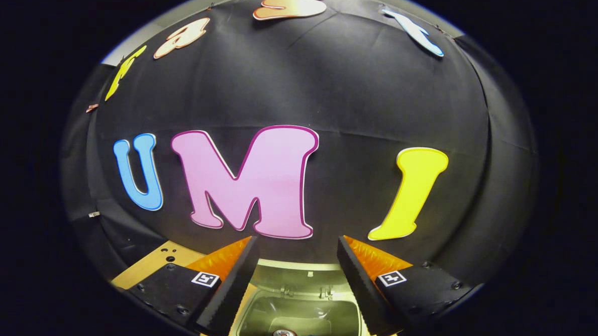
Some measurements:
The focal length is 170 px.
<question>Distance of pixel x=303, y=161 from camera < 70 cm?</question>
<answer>yes</answer>
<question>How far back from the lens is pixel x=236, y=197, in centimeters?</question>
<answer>32.9</answer>
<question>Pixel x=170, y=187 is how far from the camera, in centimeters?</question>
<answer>33.9</answer>
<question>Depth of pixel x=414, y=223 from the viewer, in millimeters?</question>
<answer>329</answer>
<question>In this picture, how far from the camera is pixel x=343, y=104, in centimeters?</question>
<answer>26.2</answer>
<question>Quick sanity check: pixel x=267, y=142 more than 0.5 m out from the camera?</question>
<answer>no</answer>
